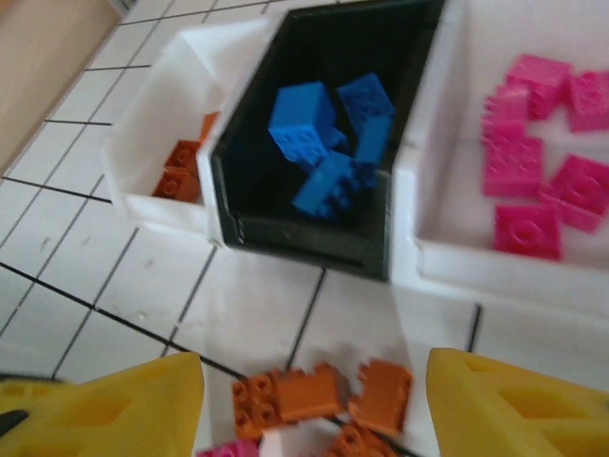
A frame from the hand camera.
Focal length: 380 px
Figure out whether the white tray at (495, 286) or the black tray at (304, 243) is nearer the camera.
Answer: The white tray
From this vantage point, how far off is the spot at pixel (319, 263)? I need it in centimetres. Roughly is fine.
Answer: 23 cm
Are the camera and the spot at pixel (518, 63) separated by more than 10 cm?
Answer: Yes
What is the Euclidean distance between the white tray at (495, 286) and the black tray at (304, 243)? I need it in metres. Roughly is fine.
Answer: 0.11 m
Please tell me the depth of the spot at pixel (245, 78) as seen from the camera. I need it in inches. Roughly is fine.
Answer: 10 in
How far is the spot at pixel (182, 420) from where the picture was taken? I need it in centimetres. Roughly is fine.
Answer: 8 cm
